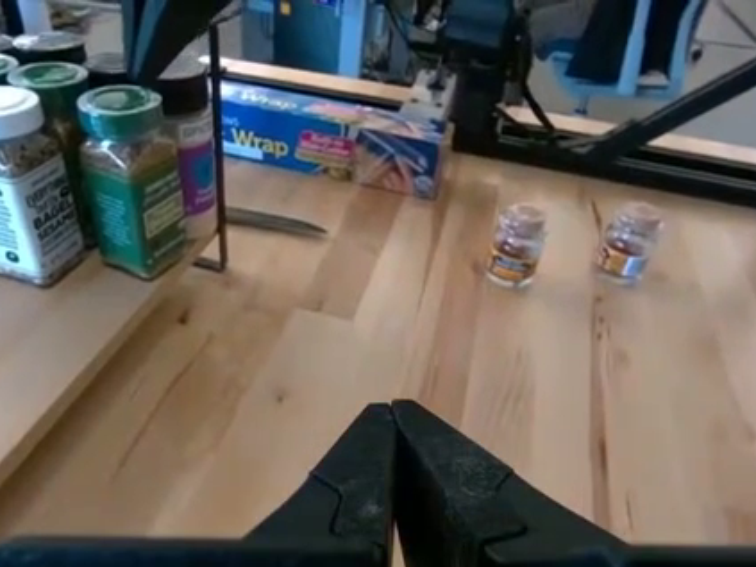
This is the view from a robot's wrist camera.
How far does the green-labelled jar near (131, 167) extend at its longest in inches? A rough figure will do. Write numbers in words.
Four inches
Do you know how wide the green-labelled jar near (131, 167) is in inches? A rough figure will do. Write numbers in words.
Two inches
